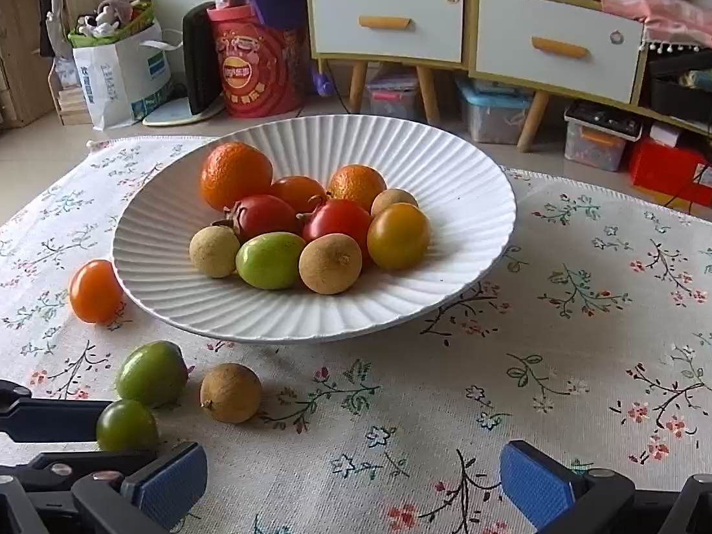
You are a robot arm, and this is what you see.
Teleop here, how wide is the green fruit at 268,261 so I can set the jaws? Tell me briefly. 3 cm wide.
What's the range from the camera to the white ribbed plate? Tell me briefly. Maybe 24 cm.
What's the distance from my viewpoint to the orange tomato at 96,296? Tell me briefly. Maybe 23 cm.
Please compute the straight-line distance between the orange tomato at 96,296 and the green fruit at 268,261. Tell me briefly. Just about 10 cm.
